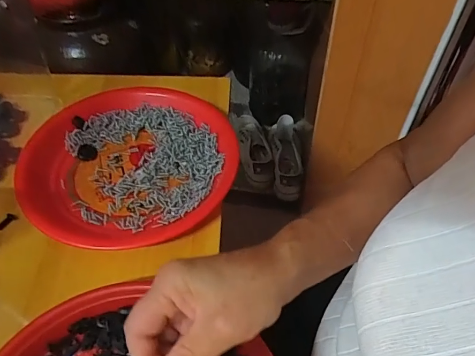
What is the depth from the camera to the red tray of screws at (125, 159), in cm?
41.2
